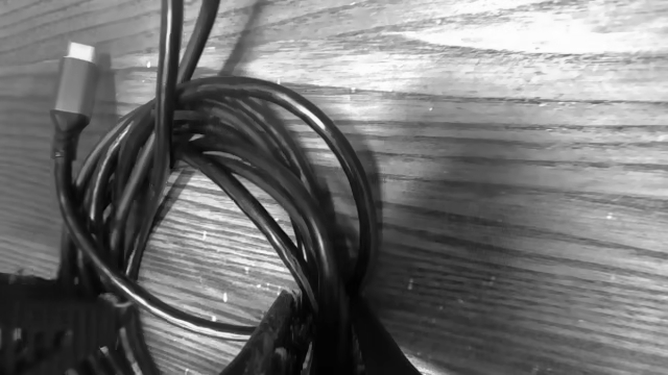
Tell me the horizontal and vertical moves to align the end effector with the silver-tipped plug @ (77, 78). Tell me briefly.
I'd say 9.2 cm to the left and 5.7 cm up.

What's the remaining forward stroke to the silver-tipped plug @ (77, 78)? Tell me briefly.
5.4 cm more.

